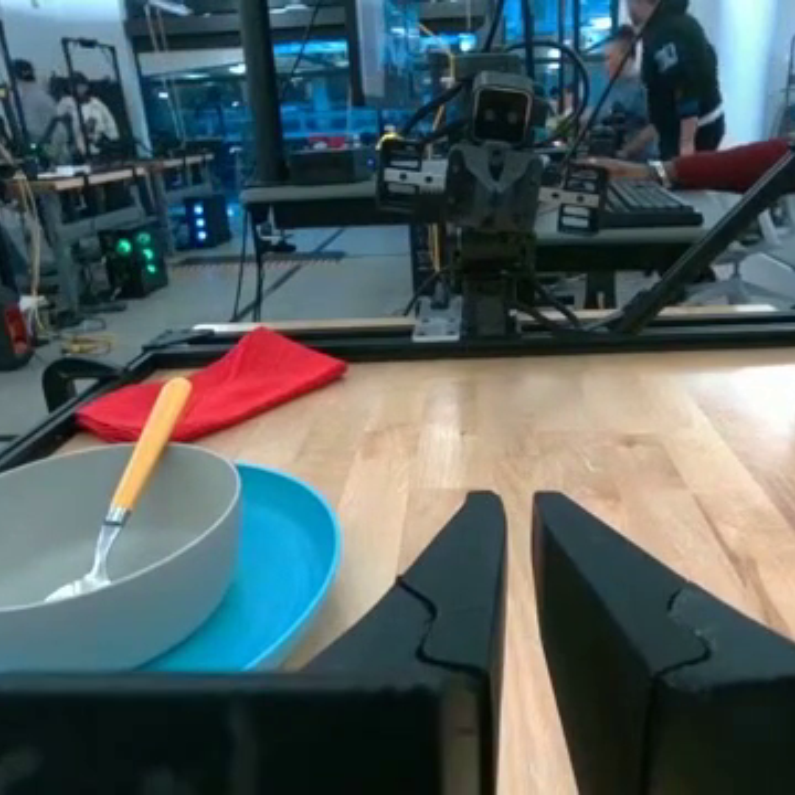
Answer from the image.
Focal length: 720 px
Q1. In gripper-forward terms, how far away is the orange handle from the tips? Round it.
A1. about 32 cm

Q2. Should you shift left or right to be lined up with the orange handle?
A2. left

